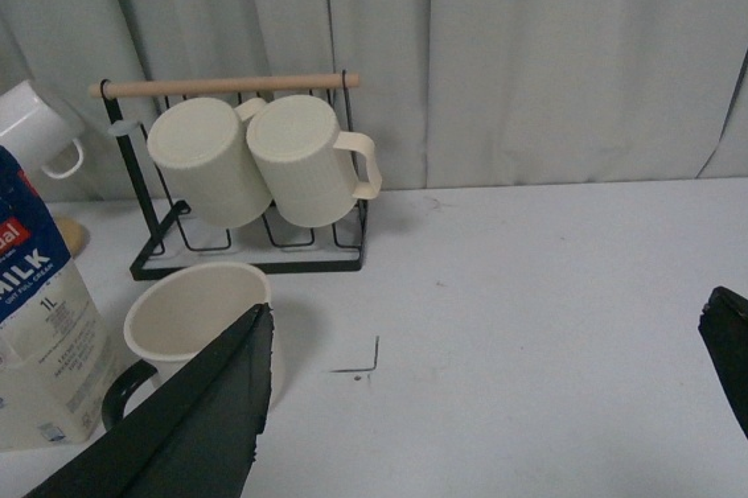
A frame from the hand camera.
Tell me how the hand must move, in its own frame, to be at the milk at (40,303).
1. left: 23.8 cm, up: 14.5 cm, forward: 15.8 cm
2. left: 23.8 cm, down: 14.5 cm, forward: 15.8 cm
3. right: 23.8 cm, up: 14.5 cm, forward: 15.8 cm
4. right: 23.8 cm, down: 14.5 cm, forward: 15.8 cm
2. left: 23.8 cm, down: 14.5 cm, forward: 15.8 cm
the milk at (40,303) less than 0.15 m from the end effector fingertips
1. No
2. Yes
1. No
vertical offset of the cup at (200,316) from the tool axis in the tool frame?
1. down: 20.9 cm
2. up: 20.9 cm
1. down: 20.9 cm
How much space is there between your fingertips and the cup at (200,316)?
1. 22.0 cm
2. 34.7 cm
2. 34.7 cm
